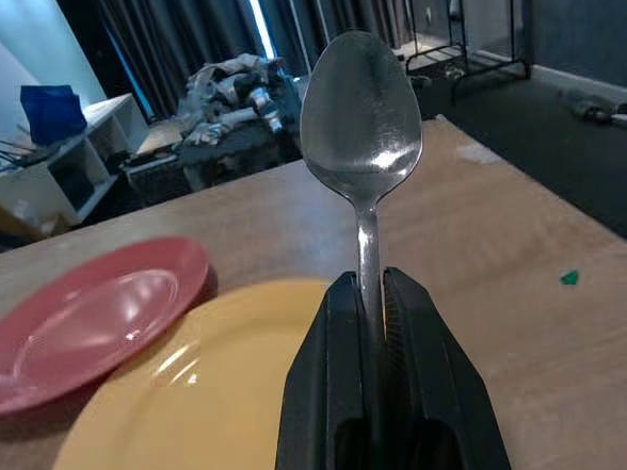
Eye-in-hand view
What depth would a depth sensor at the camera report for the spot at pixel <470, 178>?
399 mm.

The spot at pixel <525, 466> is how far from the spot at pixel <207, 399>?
172 mm.

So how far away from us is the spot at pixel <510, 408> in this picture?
205 mm.

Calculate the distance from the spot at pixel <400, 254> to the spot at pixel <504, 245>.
74 mm.

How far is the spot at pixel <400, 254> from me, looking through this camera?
331 mm.

